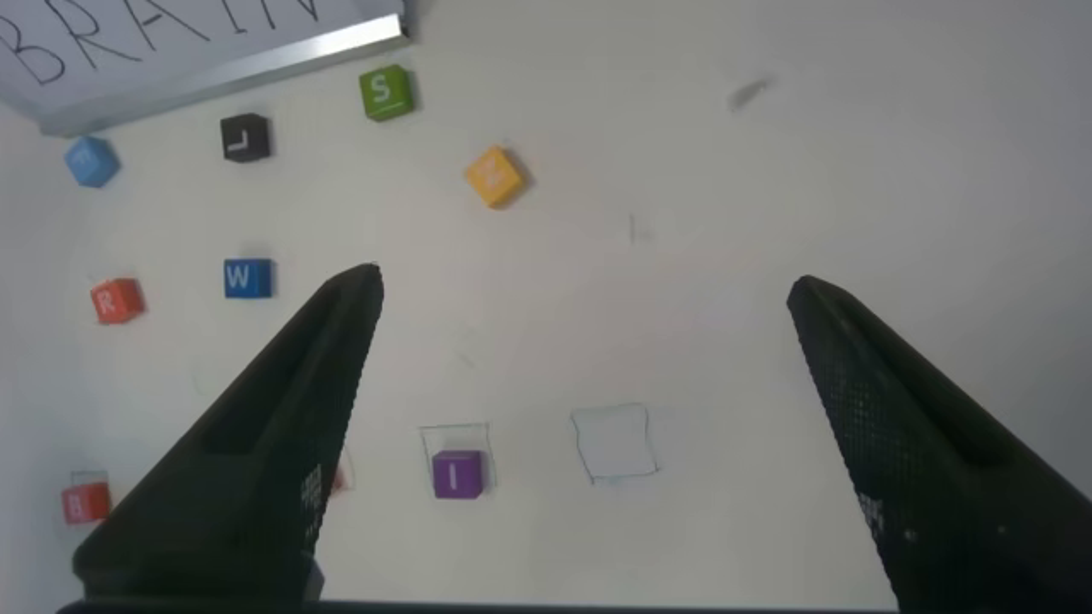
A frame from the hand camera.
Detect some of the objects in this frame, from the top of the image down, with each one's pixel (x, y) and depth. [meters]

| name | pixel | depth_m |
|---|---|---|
| whiteboard | [74, 67] | 0.406 |
| green letter cube | [386, 91] | 0.371 |
| black letter cube | [244, 137] | 0.400 |
| blue letter cube | [92, 162] | 0.437 |
| orange letter cube | [493, 176] | 0.357 |
| blue letter cube | [243, 278] | 0.407 |
| orange letter cube | [113, 301] | 0.439 |
| purple letter cube | [458, 474] | 0.373 |
| red letter cube | [84, 503] | 0.457 |

